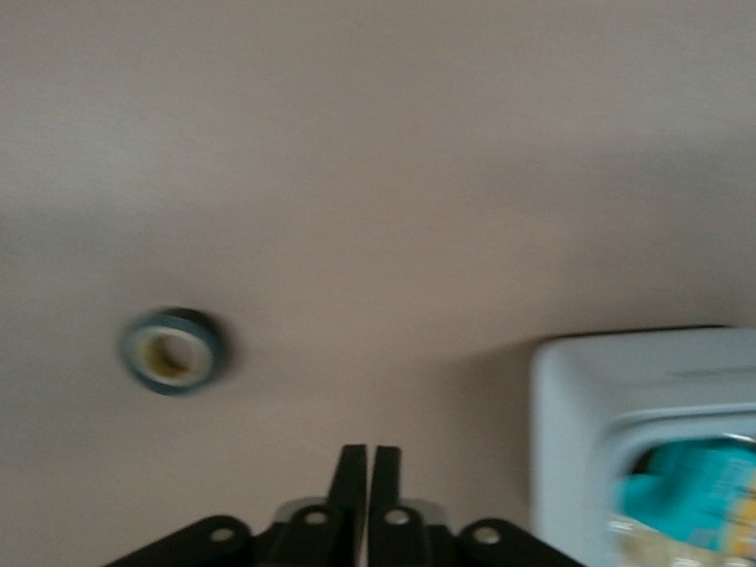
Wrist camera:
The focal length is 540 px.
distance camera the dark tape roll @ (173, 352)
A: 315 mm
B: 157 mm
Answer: A
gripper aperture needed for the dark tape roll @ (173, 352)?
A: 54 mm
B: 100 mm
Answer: A
